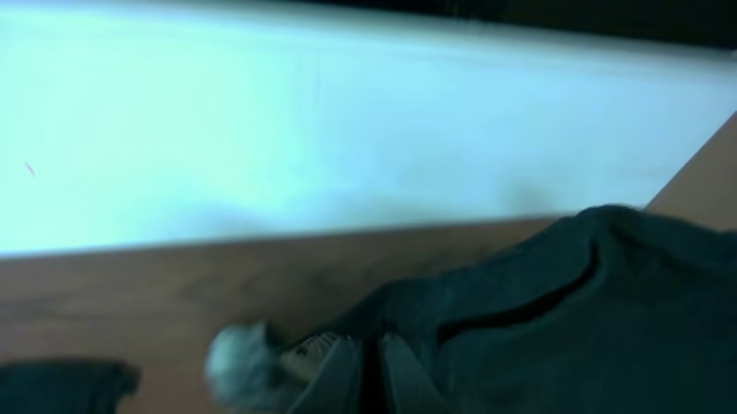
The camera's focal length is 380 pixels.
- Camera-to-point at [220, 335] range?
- 53 centimetres
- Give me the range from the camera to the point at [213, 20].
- 41 centimetres
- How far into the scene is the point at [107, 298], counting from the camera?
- 54 centimetres
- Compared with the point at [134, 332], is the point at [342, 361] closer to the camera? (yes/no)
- yes
